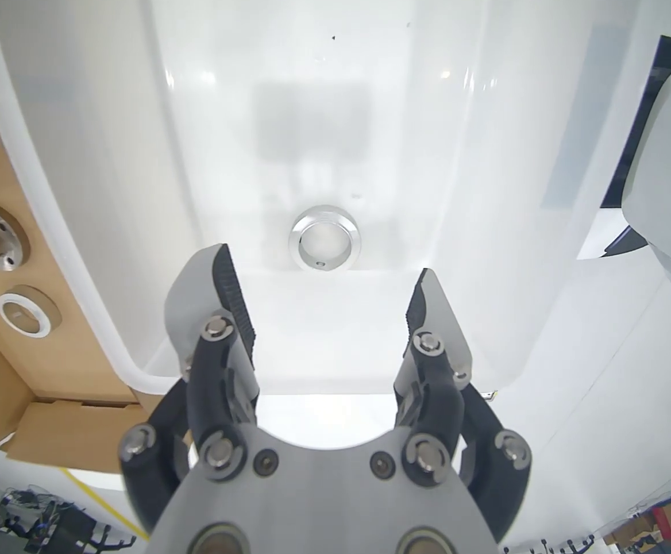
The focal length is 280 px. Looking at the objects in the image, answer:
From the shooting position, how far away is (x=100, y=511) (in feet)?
7.387

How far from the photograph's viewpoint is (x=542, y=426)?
1729 mm

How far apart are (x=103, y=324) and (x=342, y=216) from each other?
0.139 m

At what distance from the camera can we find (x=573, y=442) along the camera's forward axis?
1.871m

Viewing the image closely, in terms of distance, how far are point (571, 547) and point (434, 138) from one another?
4.536 metres

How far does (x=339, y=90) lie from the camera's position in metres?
0.150

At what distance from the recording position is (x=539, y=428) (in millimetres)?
1735

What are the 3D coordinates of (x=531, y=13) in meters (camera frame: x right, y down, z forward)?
(0.106, -0.141, 0.134)

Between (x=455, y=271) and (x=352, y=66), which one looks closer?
(x=352, y=66)

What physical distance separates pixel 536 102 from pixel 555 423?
2281mm

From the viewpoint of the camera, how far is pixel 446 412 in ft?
0.239

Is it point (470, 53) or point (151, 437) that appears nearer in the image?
point (151, 437)

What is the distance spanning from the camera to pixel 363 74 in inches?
5.77

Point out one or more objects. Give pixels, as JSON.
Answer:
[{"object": "metal ring", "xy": [323, 239]}]

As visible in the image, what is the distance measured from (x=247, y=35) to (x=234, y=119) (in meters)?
0.042

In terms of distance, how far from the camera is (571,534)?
261.6 centimetres

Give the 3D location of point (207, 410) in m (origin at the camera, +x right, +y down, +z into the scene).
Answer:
(-0.032, 0.034, 0.067)

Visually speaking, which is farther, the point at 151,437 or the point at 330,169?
the point at 330,169
